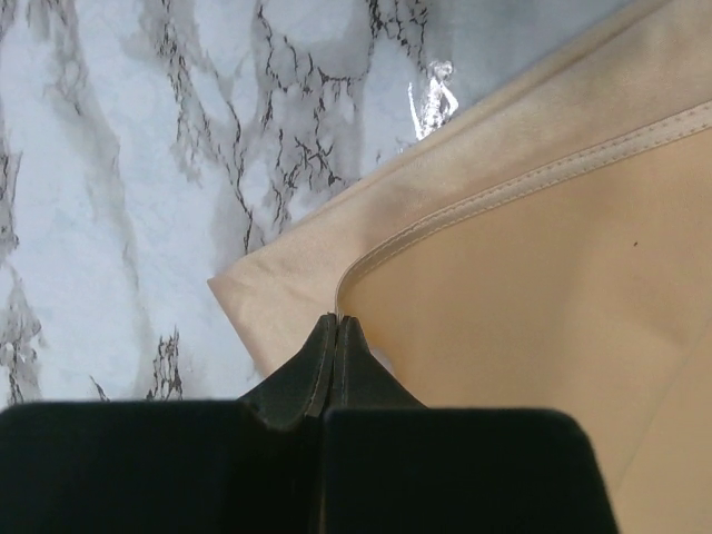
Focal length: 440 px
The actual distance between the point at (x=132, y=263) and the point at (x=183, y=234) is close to 3 cm.
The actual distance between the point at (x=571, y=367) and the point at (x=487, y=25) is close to 14 cm.
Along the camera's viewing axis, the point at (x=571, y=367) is 17 cm out.
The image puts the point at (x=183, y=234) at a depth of 20 cm.
